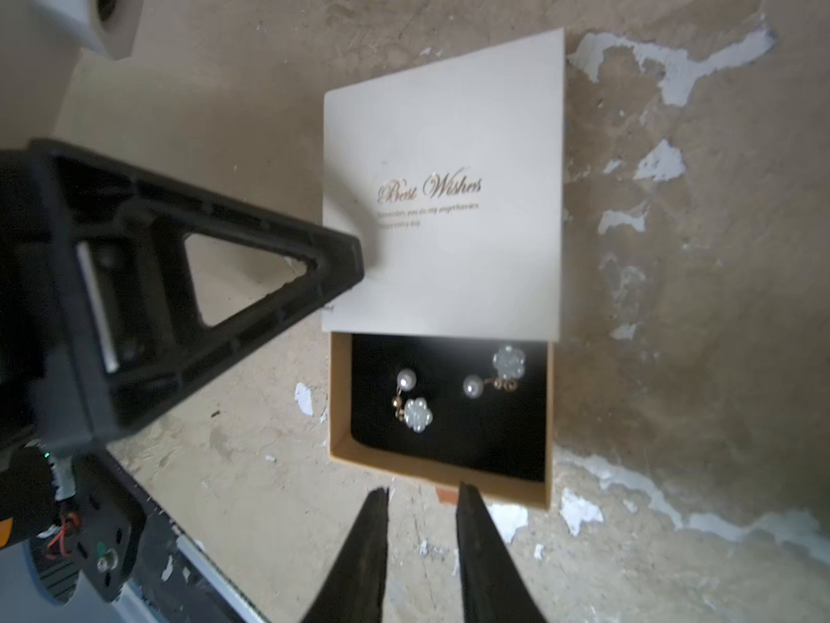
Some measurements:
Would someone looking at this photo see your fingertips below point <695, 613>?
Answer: No.
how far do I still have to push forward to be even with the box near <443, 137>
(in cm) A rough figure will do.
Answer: 7 cm.
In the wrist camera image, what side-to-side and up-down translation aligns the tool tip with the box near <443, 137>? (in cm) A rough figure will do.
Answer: I'd say 1 cm right and 8 cm up.
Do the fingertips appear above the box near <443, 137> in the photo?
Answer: No.
